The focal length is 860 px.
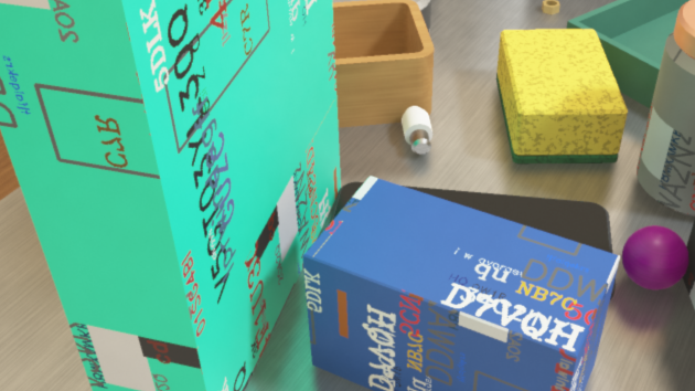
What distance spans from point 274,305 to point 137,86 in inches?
7.44

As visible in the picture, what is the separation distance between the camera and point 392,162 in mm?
537

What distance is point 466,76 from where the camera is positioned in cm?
61.1

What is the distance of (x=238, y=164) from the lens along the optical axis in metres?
0.350

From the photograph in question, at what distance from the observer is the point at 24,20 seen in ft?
0.849

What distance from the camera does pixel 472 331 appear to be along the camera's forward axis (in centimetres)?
34.2

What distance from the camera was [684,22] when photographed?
438mm

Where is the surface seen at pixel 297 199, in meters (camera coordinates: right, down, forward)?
(-0.025, 0.002, 0.436)

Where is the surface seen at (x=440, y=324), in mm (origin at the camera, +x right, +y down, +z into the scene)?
(38, 53, 350)

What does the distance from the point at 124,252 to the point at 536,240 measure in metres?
0.173

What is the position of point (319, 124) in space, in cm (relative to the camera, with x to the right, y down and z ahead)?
(-1.5, -3.8, 45.2)

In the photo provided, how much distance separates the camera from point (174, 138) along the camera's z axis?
0.952 ft

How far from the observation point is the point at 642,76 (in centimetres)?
56.8

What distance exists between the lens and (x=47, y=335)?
1.434ft
